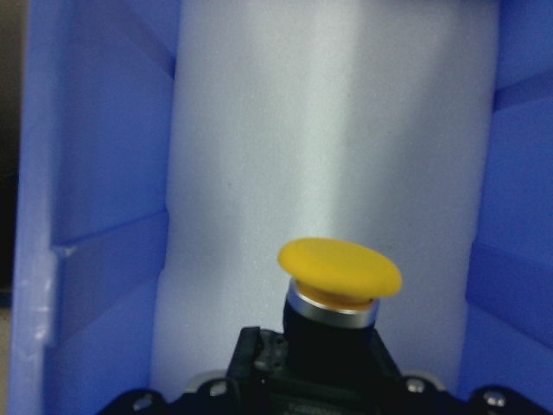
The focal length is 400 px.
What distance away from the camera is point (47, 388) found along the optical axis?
118 millimetres

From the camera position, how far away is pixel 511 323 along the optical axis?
0.191m

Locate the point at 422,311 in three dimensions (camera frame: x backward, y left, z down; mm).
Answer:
(-229, -82, 59)

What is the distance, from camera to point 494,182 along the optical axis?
21.4 centimetres

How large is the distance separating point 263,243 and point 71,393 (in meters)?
0.119

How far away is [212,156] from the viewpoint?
22.3 centimetres

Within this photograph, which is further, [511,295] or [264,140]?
[264,140]

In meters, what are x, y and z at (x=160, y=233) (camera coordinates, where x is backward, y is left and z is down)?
(-0.211, 0.062, 0.013)

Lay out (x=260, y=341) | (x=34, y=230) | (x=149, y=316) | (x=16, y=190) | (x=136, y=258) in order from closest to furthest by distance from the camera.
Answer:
(x=34, y=230) → (x=260, y=341) → (x=136, y=258) → (x=149, y=316) → (x=16, y=190)

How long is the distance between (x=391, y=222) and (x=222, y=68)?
4.99 inches

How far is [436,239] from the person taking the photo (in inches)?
8.91

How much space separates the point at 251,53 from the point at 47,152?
13.7cm

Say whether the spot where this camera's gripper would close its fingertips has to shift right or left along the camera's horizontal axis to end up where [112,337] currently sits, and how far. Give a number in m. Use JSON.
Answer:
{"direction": "left", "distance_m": 0.079}

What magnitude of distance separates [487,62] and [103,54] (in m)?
0.196

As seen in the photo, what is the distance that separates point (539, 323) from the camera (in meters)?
0.173

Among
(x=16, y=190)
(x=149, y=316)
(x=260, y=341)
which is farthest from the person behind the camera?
(x=16, y=190)

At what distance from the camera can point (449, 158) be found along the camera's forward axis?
0.223m

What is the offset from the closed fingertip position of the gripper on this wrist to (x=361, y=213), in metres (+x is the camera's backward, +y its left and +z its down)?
(-0.065, -0.035, -0.055)

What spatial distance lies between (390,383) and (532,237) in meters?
0.113

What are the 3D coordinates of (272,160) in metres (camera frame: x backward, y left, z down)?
(-0.223, 0.003, -0.026)

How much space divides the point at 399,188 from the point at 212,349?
5.53 inches

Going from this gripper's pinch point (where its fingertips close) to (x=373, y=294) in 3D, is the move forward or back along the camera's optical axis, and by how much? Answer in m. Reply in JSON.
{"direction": "back", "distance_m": 0.028}

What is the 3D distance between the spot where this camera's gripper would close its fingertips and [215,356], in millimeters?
89

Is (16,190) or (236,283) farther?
(16,190)

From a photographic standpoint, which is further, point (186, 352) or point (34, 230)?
point (186, 352)

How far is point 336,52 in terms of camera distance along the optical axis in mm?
220

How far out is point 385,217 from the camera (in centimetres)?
22.6
